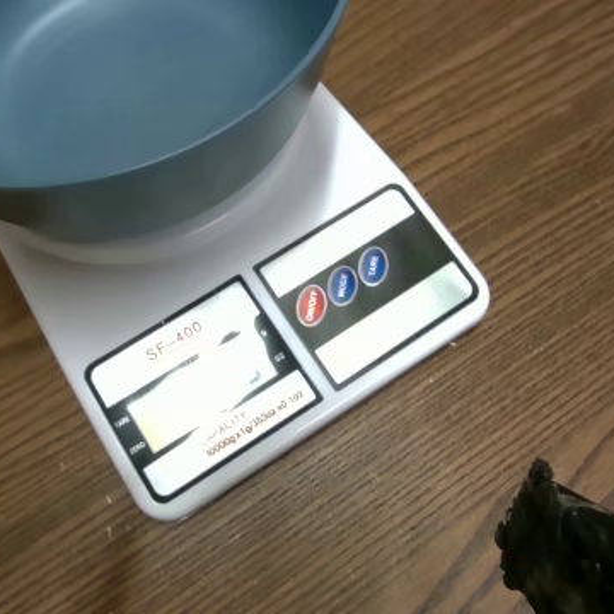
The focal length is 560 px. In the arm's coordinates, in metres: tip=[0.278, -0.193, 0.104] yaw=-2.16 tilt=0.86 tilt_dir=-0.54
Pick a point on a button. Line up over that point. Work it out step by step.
Button: at (312, 297)
Spot straight below the gripper: (270, 525)
Error right in the picture ≈ 0.016 m
Error up in the picture ≈ 0.078 m
Picture right, in the arm's axes = (cos(yaw), sin(yaw)) = (cos(-2.16), sin(-2.16)) = (-0.556, -0.831)
Picture up, in the arm's axes = (-sin(yaw), cos(yaw)) = (0.831, -0.556)
Move = error right * picture right + error up * picture up = 0.016 * (-0.556, -0.831) + 0.078 * (0.831, -0.556) = (0.056, -0.057) m
Goal = tip + move = (0.278, -0.193) + (0.056, -0.057) = (0.334, -0.250) m
Length of the move = sqrt(0.056^2 + (-0.057)^2) = 0.080 m
Already lined up (within 0.02 m)? 0.080 >= 0.02, so no
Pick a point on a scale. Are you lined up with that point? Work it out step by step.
Scale: at (229, 324)
Spot straight below the gripper: (270, 525)
Error right in the picture ≈ -0.015 m
Error up in the picture ≈ 0.068 m
Picture right, in the arm's axes = (cos(yaw), sin(yaw)) = (cos(-2.16), sin(-2.16)) = (-0.556, -0.831)
Picture up, in the arm's axes = (-sin(yaw), cos(yaw)) = (0.831, -0.556)
Move = error right * picture right + error up * picture up = -0.015 * (-0.556, -0.831) + 0.068 * (0.831, -0.556) = (0.065, -0.025) m
Goal = tip + move = (0.278, -0.193) + (0.065, -0.025) = (0.343, -0.218) m
Length of the move = sqrt(0.065^2 + (-0.025)^2) = 0.070 m
Lined up (within 0.02 m)? 0.070 >= 0.02, so no
